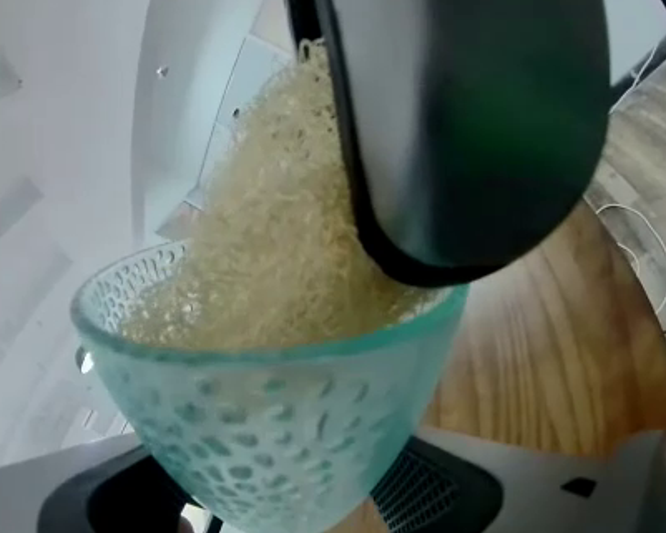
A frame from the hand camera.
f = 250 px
greater camera distance (the spot at pixel (92, 196), the spot at pixel (241, 90)):
spot at pixel (241, 90)
depth to the spot at pixel (190, 195) (meters):
3.92
distance from camera to the spot at pixel (68, 422) (meters):
2.40
the spot at pixel (70, 396) observed depth (meters):
2.50
farther object (the spot at pixel (52, 279) | the spot at pixel (457, 366)):
spot at pixel (52, 279)
d(the spot at pixel (52, 279), the spot at pixel (70, 396)) (meters):
2.31
